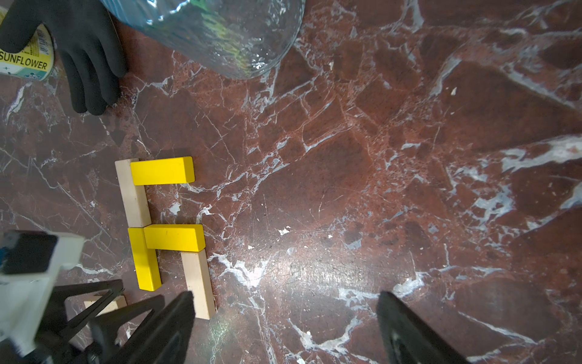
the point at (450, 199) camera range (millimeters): 180
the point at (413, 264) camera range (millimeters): 198
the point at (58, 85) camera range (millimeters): 317
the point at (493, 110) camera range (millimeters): 162
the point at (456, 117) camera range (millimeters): 170
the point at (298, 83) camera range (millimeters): 205
